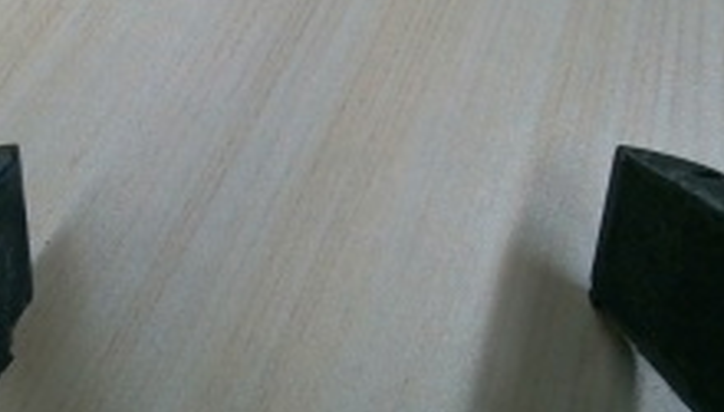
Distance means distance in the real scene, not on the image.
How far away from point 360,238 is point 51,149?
5.2cm

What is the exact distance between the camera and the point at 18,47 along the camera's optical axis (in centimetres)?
11.5

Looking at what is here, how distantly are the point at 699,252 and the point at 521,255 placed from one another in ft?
0.111

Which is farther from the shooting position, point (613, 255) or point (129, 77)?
point (129, 77)

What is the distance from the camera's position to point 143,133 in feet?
0.370

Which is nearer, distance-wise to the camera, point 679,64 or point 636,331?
point 636,331

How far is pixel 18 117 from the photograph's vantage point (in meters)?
0.111

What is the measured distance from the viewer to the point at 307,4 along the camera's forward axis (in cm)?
12.7

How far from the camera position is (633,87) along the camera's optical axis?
0.427ft

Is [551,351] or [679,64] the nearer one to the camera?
[551,351]

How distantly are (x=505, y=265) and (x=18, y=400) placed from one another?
0.073m

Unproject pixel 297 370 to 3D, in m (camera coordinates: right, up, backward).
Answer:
(-0.009, -0.023, -0.103)

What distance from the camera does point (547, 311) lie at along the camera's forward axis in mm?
112

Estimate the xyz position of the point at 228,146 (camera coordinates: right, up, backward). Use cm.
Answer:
(-2.2, 1.0, -11.4)

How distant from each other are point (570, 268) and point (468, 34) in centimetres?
4.4

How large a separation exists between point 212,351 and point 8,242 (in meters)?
0.035

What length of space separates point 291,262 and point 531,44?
59mm

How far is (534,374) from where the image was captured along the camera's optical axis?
0.356ft

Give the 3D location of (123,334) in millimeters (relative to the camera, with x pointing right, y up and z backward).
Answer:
(-34, -19, -101)

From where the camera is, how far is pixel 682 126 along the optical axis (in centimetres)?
12.8

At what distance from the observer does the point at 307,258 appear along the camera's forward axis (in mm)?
109
